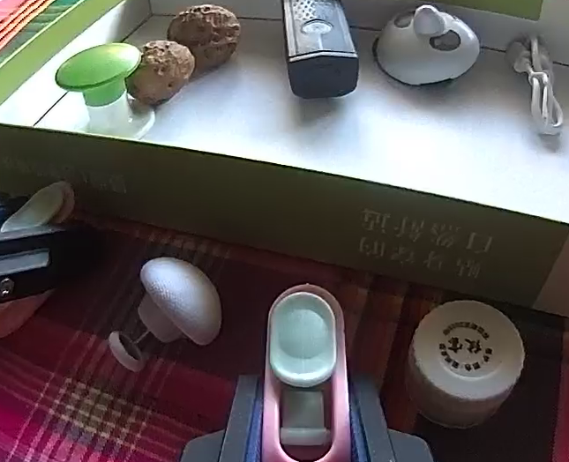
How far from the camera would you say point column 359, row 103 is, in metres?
0.207m from the camera.
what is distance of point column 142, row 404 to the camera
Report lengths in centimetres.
13.3cm, roughly.
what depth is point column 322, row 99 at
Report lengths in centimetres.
Looks like 21.1cm.
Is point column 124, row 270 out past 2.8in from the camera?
Yes
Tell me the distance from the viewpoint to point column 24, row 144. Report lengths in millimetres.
Maybe 161mm.
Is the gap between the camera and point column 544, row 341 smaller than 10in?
Yes
